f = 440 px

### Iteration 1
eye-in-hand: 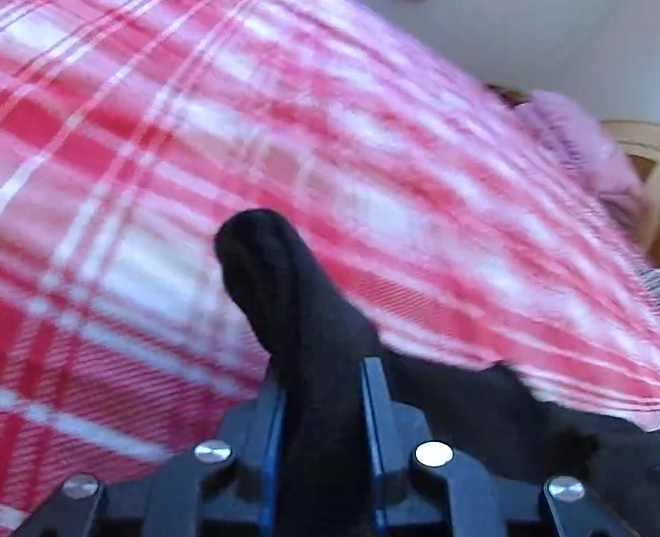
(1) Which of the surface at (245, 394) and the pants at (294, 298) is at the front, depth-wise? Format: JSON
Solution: {"answer": "pants at (294, 298)"}
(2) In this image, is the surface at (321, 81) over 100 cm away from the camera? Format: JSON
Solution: {"answer": false}
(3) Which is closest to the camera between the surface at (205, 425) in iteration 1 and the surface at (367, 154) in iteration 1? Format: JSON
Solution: {"answer": "surface at (205, 425) in iteration 1"}
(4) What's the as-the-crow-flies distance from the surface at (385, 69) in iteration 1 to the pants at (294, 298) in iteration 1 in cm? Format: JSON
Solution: {"answer_cm": 75.3}

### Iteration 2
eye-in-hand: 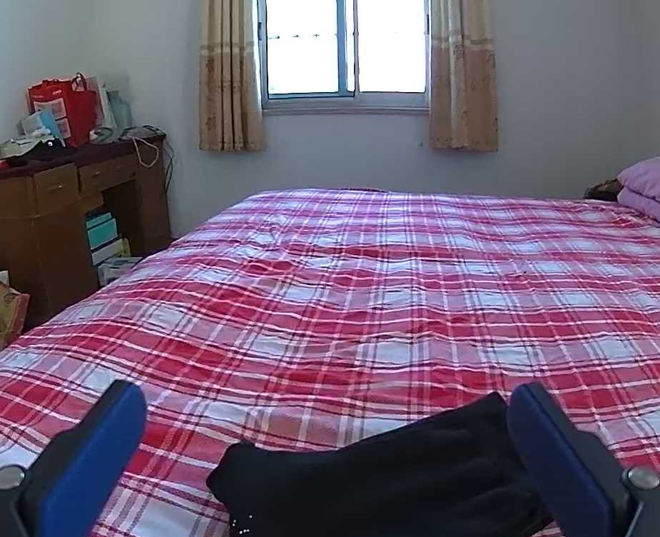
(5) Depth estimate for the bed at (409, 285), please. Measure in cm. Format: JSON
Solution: {"answer_cm": 76.9}
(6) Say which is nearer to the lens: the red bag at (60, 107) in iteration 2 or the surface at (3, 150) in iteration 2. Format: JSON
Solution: {"answer": "surface at (3, 150) in iteration 2"}
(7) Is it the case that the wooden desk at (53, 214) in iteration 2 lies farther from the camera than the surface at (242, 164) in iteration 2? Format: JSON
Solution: {"answer": false}
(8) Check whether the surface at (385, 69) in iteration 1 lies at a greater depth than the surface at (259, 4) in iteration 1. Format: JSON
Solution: {"answer": true}
